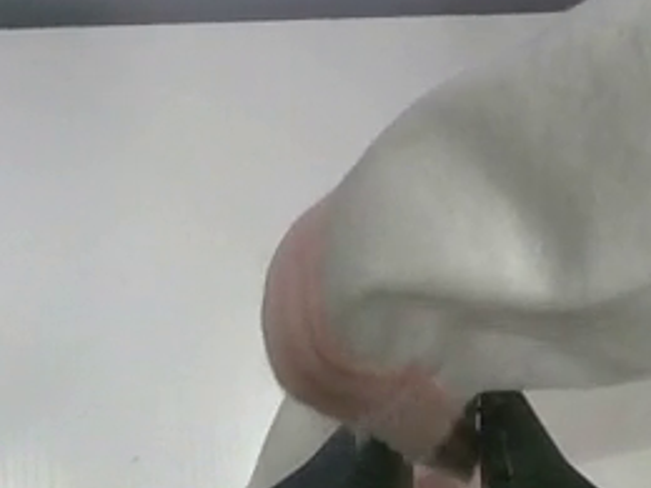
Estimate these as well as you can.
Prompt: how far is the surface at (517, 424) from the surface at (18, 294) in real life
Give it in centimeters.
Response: Around 43 centimeters

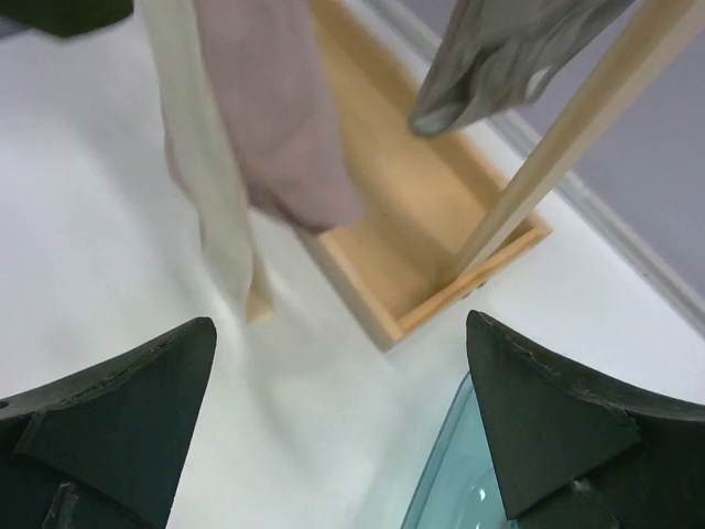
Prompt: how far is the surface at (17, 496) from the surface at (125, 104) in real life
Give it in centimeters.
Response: Around 60 centimeters

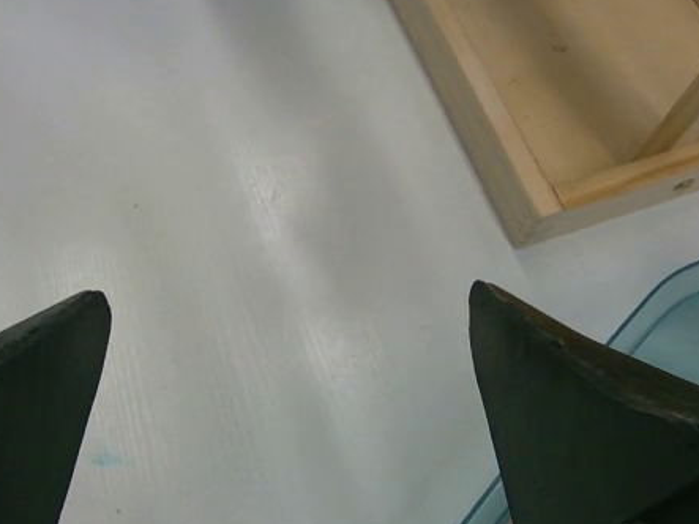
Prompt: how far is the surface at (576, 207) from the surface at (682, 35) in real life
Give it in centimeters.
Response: Around 21 centimeters

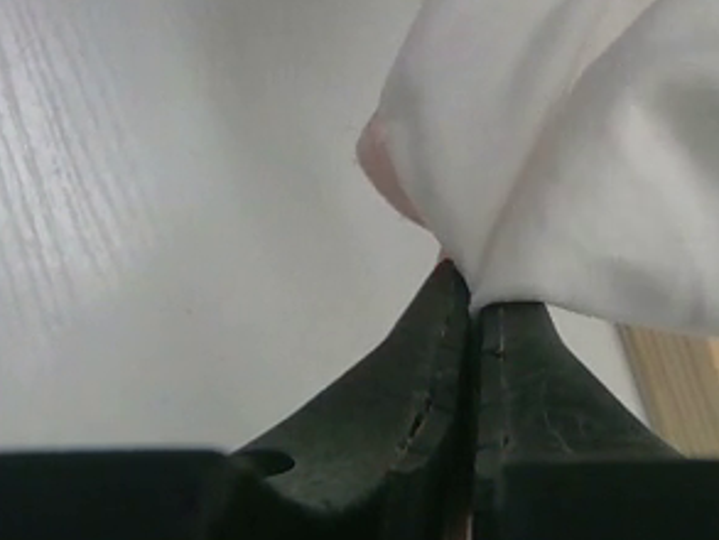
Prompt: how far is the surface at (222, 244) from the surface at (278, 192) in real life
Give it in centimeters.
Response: Around 3 centimeters

